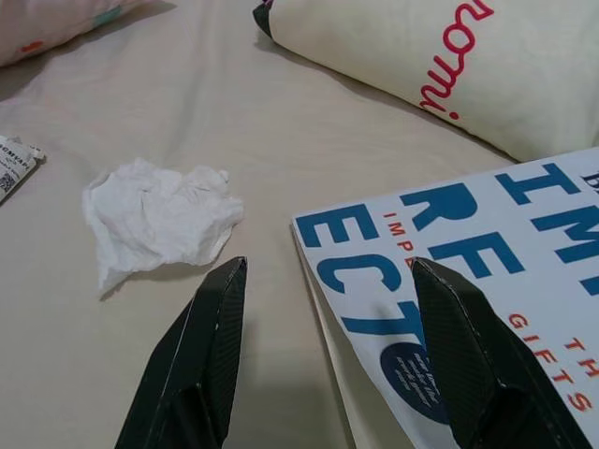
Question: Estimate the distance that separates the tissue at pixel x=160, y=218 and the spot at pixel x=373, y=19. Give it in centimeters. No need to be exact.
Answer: The distance is about 21 centimeters.

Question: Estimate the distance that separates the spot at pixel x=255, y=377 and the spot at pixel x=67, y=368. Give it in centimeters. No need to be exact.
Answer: The distance is about 9 centimeters.

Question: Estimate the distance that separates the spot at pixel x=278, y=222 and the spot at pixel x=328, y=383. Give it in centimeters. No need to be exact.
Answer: The distance is about 10 centimeters.

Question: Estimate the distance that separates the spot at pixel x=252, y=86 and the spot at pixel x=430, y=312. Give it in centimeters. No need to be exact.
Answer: The distance is about 27 centimeters.

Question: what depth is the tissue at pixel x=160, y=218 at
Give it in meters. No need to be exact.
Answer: Approximately 0.22 meters.

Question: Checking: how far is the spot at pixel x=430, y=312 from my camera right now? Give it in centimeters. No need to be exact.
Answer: 10 centimeters, roughly.

